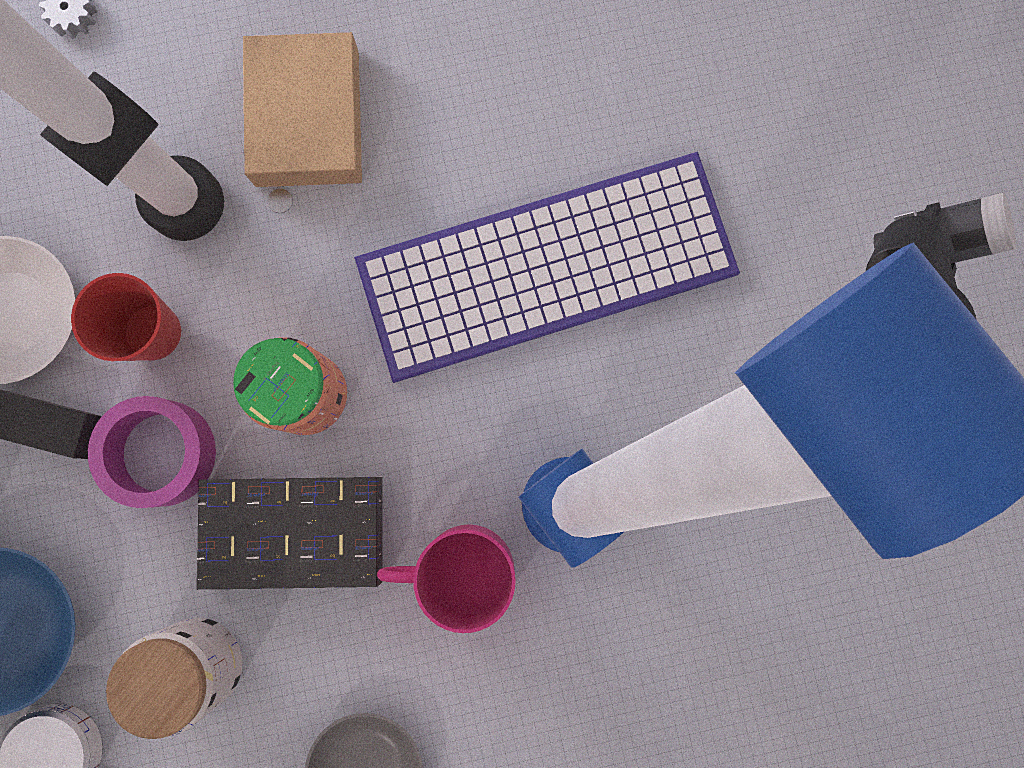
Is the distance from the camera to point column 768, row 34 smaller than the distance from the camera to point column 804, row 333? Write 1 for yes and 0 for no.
0
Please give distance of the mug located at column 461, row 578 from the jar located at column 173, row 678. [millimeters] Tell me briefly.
Roughly 268 mm.
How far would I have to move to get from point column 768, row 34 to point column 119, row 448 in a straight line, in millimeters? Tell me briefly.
Roughly 770 mm in a straight line.
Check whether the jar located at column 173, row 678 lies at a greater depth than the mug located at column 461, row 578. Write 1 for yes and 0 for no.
0
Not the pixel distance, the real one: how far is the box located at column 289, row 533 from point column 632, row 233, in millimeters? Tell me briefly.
About 437 mm.
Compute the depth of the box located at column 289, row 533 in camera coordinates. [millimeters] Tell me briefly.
Roughly 866 mm from the viewpoint.
